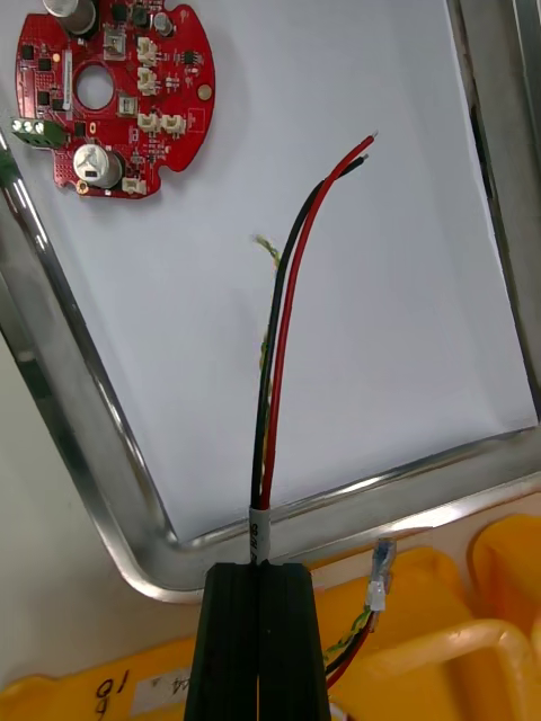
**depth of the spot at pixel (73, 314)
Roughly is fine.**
22 centimetres or so.

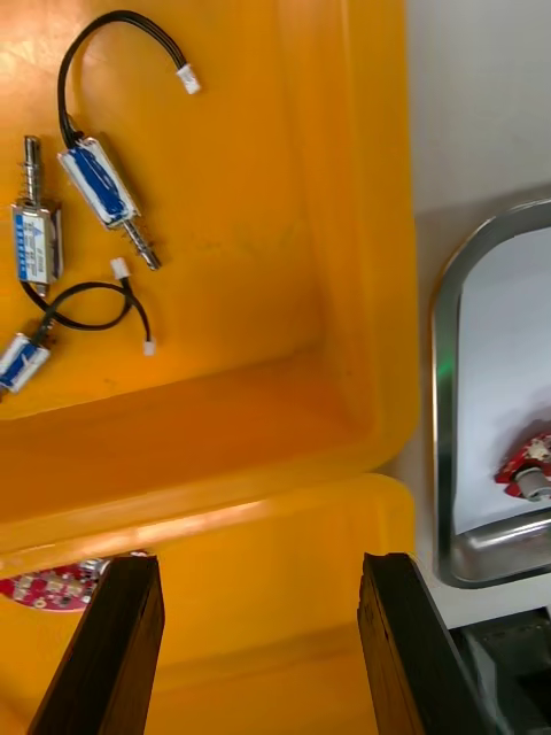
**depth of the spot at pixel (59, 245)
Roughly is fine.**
18 centimetres or so.

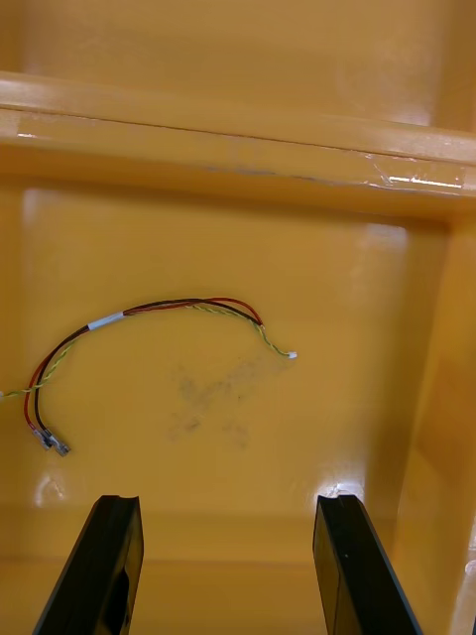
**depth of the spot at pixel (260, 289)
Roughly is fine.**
26 centimetres or so.

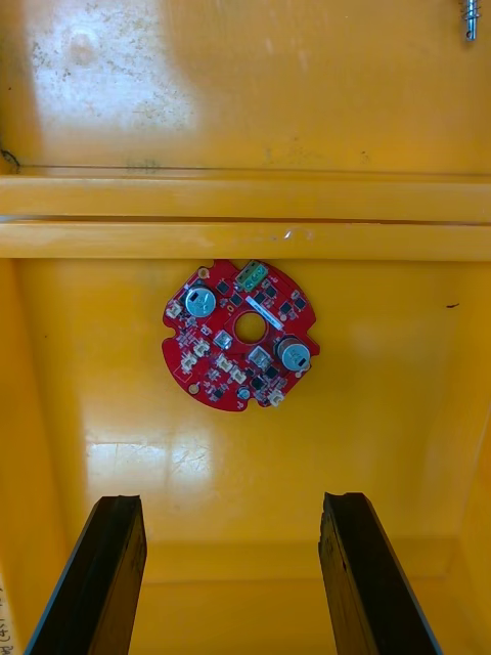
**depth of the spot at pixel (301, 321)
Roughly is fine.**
24 centimetres or so.

